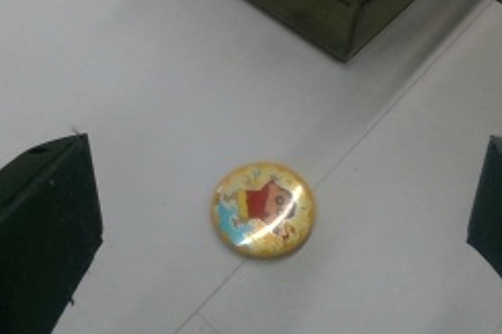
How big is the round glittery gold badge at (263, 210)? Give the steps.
Physical size ~ 4.3 cm
Opposite edges: (212, 210), (314, 210)
Apparent size = 314 - 212 = 102 px
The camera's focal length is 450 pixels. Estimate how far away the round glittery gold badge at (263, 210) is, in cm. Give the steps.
Distance from the camera = focal length * physical size / apparent size = 450 * 4.3 / 102 = 19.0 cm
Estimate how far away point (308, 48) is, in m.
0.235
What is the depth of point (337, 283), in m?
0.181
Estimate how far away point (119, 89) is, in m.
0.223
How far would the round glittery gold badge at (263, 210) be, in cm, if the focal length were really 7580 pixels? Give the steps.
Distance from the camera = focal length * physical size / apparent size = 7580 * 4.3 / 102 = 319.5 cm
